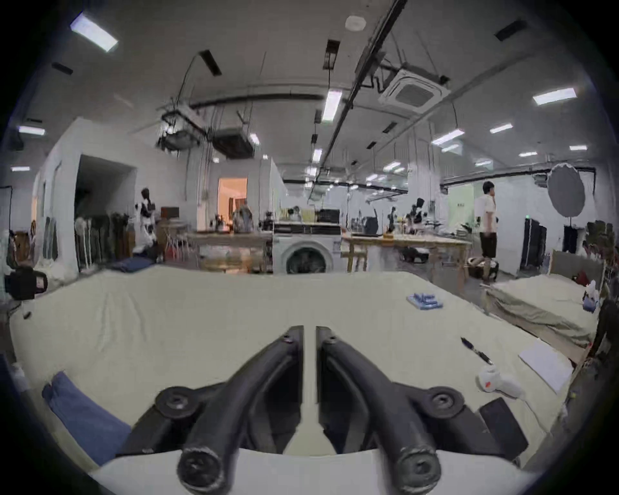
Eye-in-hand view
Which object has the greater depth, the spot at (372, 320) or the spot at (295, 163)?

The spot at (295, 163).

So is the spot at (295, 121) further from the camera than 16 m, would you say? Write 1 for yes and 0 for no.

0

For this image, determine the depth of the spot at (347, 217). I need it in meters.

8.47 m.

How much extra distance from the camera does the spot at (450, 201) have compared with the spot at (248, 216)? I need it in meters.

2.51 m.

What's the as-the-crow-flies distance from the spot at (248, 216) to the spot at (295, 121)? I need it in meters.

6.89 m.

